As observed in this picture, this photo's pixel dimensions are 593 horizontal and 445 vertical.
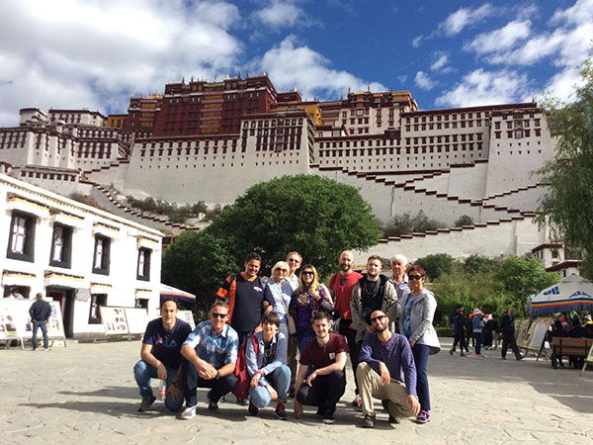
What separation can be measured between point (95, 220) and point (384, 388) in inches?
713

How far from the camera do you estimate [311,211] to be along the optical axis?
3297 centimetres

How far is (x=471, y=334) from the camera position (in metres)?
18.4

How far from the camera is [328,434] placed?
4.41 metres

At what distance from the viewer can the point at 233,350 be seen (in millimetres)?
5211

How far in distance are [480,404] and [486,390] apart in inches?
63.4

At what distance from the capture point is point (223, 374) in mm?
5039

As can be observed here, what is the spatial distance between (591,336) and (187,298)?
17.7 meters

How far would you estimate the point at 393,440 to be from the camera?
14.1ft

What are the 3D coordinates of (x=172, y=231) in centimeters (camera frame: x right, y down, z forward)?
(-1434, 109, 5778)

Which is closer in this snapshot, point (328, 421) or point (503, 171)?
point (328, 421)

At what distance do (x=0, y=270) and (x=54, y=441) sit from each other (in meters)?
14.1

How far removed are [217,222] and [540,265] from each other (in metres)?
24.2

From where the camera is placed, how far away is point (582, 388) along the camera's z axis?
834cm

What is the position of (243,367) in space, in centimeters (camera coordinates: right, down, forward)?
(-55, 152, 523)

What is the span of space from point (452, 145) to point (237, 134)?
32306 millimetres

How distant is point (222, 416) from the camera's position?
502 centimetres

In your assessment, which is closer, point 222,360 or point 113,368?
point 222,360

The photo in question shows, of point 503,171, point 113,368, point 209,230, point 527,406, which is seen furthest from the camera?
point 503,171

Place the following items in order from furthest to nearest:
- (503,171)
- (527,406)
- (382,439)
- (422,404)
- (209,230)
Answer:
1. (503,171)
2. (209,230)
3. (527,406)
4. (422,404)
5. (382,439)

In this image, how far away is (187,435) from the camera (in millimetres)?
4164

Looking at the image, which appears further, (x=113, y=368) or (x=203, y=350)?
(x=113, y=368)

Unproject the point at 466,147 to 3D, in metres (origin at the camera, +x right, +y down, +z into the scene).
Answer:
(25.18, -11.02, 73.81)
